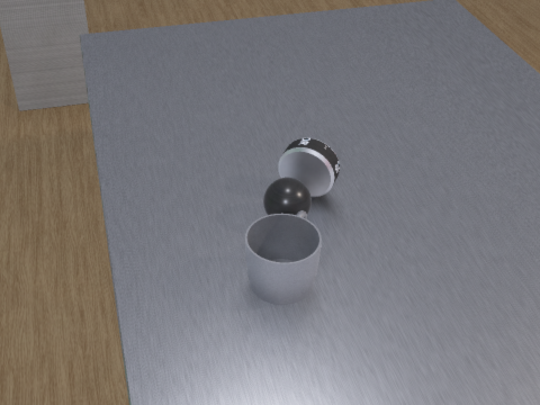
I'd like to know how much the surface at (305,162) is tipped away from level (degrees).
90

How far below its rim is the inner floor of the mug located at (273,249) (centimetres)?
7.1

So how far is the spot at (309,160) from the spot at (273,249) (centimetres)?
15.0

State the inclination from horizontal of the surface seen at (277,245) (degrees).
84

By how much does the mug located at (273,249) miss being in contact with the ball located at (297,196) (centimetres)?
1.6

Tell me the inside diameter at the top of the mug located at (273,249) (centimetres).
8.8

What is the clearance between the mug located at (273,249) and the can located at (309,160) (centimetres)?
9.2

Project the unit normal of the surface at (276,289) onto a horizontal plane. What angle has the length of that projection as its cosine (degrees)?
5

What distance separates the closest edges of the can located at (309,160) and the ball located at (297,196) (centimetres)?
2.4

